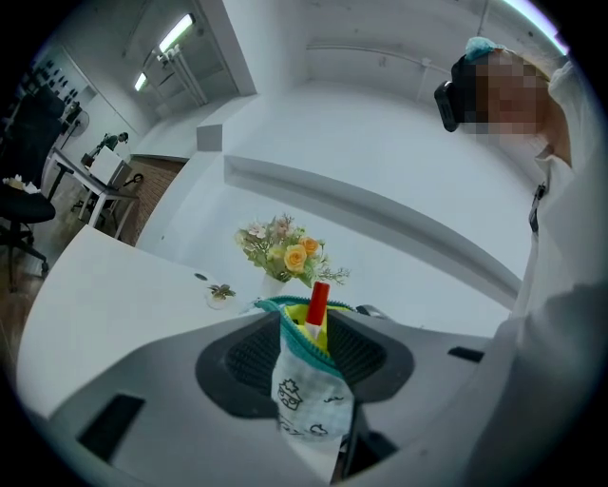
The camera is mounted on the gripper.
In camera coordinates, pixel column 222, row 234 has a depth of 85.9 centimetres.
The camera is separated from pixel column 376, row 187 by 63.0 centimetres.
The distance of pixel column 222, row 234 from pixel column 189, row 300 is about 58.4 centimetres.
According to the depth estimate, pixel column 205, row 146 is 91.7 centimetres from the camera.
